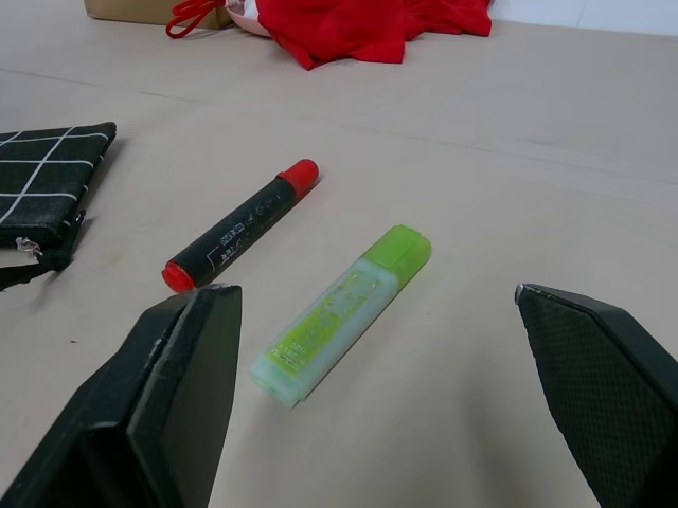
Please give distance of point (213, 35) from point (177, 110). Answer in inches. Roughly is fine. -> 8 inches
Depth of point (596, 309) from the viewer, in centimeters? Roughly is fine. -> 7 centimeters
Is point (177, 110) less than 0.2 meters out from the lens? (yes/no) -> No
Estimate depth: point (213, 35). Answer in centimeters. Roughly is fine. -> 49 centimeters
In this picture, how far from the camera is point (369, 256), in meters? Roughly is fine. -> 0.18 meters
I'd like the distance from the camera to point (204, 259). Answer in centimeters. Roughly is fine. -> 18 centimeters
